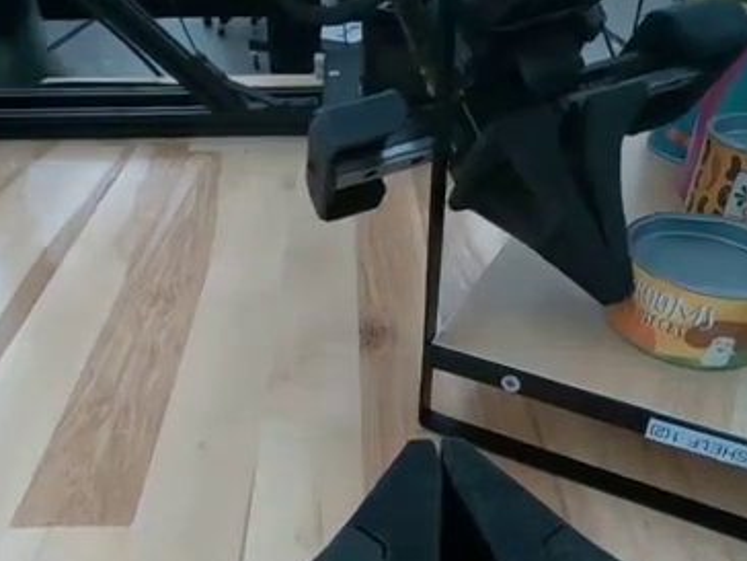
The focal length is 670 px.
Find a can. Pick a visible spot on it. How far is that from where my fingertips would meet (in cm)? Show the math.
Where the fingertips would meet: pixel (431, 472), depth ≈ 10.9 cm
Can: pixel (717, 274), depth ≈ 25.6 cm
Forward = object depth - fingertip depth = 25.6 - 10.9 = 14.7 cm
Right of the fingertips ≈ 12.5 cm
Down from the fingertips ≈ -5.1 cm
Distance = √(forward² + right² + down²) = √(14.7² + 12.5² + (-5.1)²) = 20.0 cm
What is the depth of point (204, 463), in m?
0.284
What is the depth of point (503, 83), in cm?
24.1
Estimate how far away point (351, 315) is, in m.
0.374
